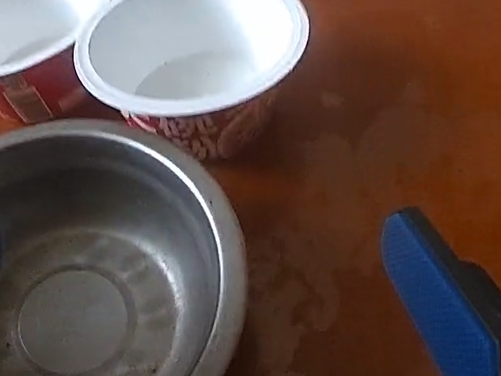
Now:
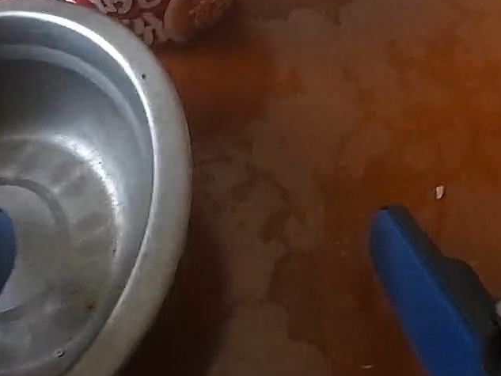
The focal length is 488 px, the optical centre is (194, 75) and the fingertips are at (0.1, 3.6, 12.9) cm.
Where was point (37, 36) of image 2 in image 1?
[111, 152]
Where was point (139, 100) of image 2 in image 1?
[201, 209]
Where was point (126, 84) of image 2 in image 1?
[188, 195]
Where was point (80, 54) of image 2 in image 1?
[148, 170]
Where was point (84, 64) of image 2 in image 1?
[151, 178]
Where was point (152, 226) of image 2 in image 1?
[221, 307]
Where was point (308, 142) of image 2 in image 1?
[329, 246]
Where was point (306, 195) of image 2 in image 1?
[326, 289]
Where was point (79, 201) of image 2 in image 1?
[144, 287]
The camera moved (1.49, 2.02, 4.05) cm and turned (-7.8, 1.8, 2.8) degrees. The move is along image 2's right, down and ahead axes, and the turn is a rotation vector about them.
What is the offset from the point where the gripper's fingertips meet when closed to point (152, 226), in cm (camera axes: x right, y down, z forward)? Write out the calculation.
Match in image 1: (221, 307)
Lens distortion: too large to triangulate
Depth by eye ≈ 9.9 cm
Right of the camera ≈ -0.9 cm
Down from the camera ≈ 3.2 cm
From the fingertips = (right, down, depth) - fingertips = (-0.9, 3.2, 9.9) - (0.1, 3.6, 12.9) = (-1.0, -0.4, -3.0) cm
Between the fingers? maybe
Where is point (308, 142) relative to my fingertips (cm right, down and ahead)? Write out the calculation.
Match in image 1: (329, 246)
Lens distortion: too large to triangulate
Depth by eye ≈ 15.6 cm
Right of the camera = (x - centre x) · depth / focal length = (308 - 194) · 15.6 / 488 = 3.6 cm
Down from the camera = (y - centre y) · depth / focal length = (142 - 75) · 15.6 / 488 = 2.1 cm
From the fingertips = (right, down, depth) - fingertips = (3.6, 2.1, 15.6) - (0.1, 3.6, 12.9) = (3.5, -1.5, 2.7) cm
Between the fingers? no
